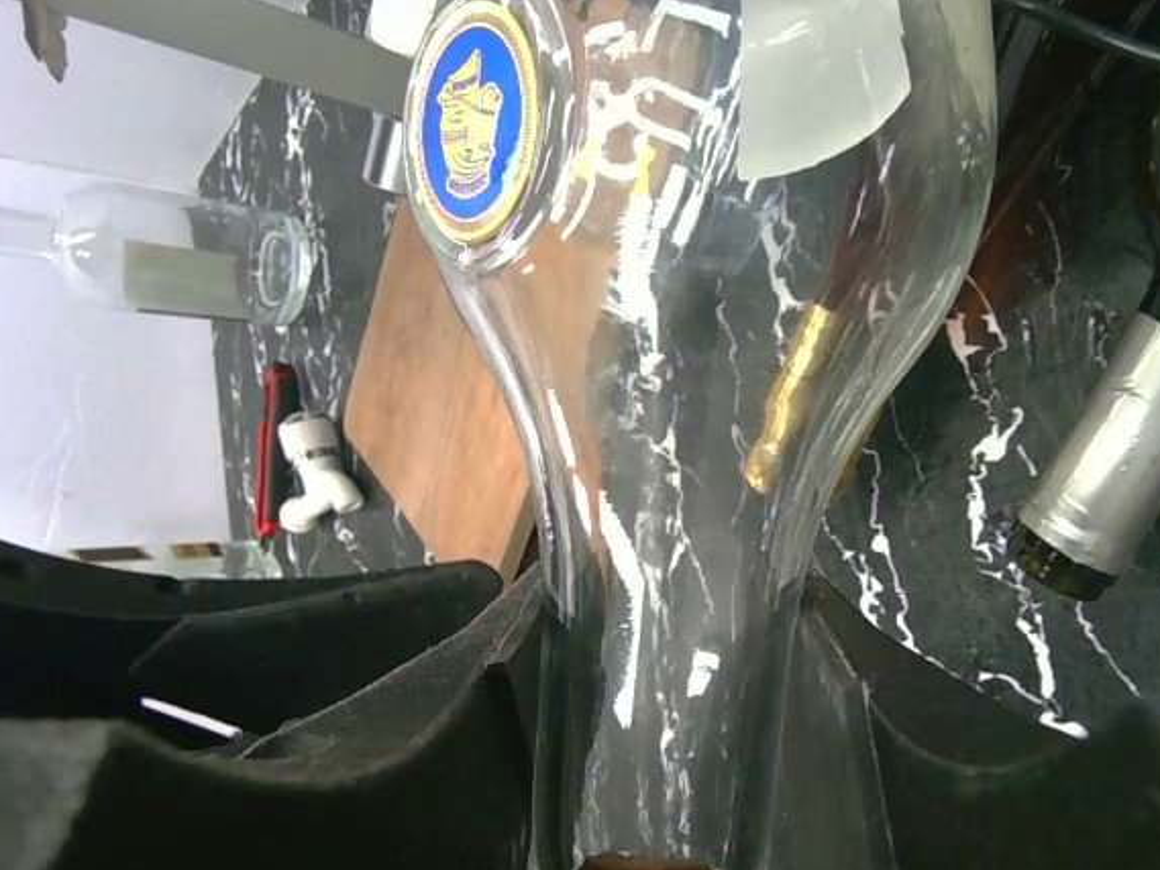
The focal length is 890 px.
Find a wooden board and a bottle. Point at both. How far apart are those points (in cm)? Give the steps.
Wooden board: at (433, 439), depth ≈ 53.7 cm
Bottle: at (157, 251), depth ≈ 64.4 cm
Gap in the image plane ≈ 27.3 cm
Depth gap = 64.4 − 53.7 = 10.7 cm
Distance = √(gap in the image plane² + depth gap²) = √(27.3² + 10.7²) = 29.3 cm
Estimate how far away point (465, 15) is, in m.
0.107
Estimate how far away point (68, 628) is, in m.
0.196
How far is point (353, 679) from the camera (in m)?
0.234
